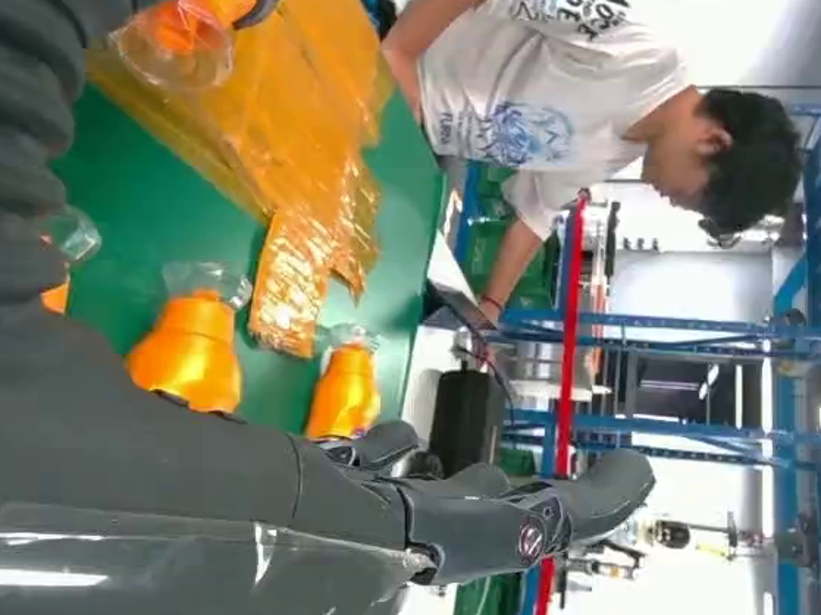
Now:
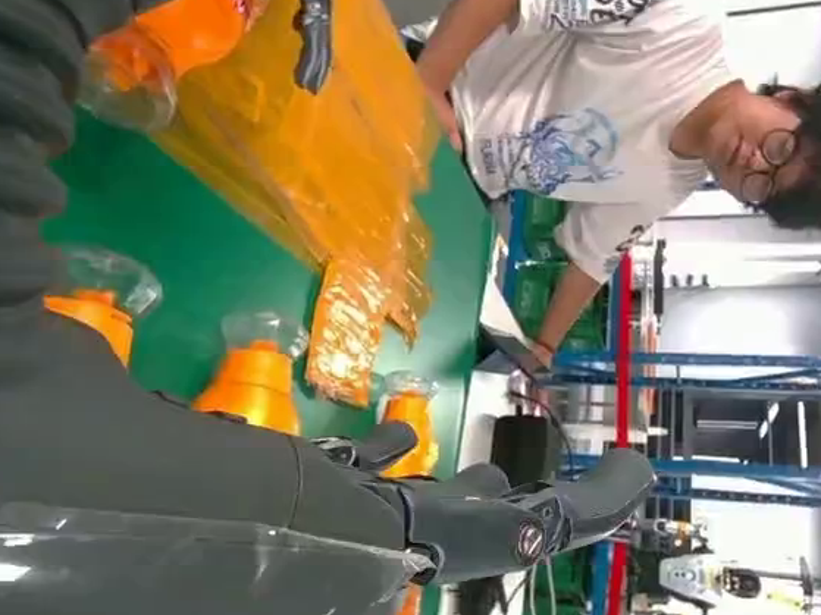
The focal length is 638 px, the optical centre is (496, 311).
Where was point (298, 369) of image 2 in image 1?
[241, 319]
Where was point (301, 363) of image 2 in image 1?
[244, 313]
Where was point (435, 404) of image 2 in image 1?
[379, 357]
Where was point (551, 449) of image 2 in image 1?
[494, 404]
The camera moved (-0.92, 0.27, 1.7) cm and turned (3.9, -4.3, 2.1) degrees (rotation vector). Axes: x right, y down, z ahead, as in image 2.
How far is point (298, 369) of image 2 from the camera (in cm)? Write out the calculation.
In image 1: (241, 319)
Lens distortion: small
With the camera's turn undone = (241, 319) rotated by (-3.9, 4.3, -2.1) degrees = (295, 370)
Shift in x = 295 - 298 = -3 px, too small to triangulate
Estimated depth ~ 56.6 cm
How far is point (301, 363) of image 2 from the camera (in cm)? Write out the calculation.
In image 1: (244, 313)
Lens distortion: small
With the camera's turn undone = (244, 313) rotated by (-3.9, 4.3, -2.1) degrees = (298, 364)
Shift in x = 298 - 301 = -3 px, too small to triangulate
Estimated depth ~ 57.2 cm
